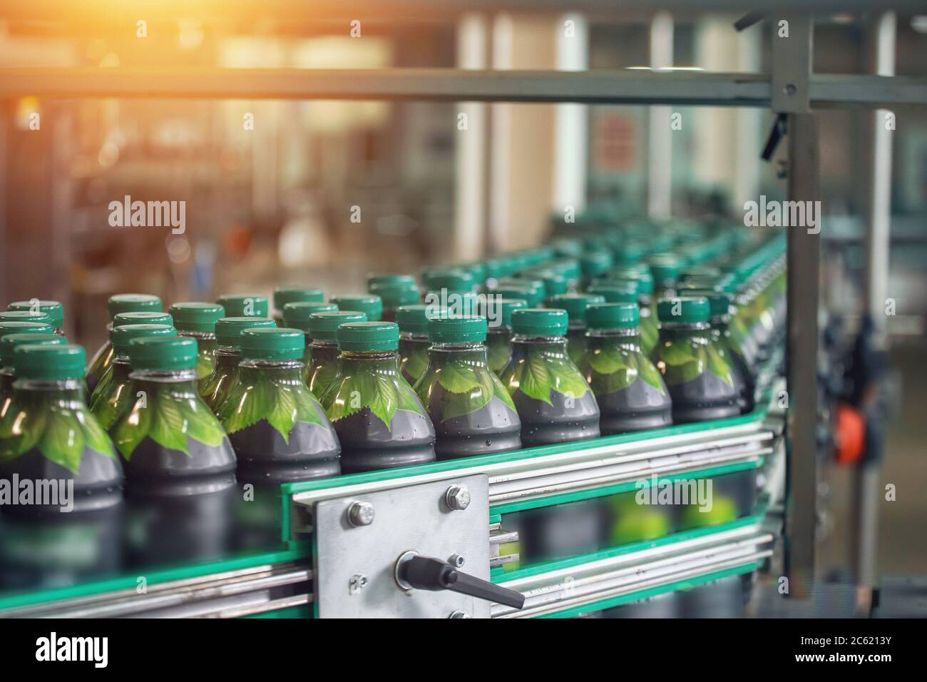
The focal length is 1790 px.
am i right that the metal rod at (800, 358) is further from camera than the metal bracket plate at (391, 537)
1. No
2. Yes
2
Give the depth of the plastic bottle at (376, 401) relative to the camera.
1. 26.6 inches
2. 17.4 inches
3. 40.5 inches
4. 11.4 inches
3
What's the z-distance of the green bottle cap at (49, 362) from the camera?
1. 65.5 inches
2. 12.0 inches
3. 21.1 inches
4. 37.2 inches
4
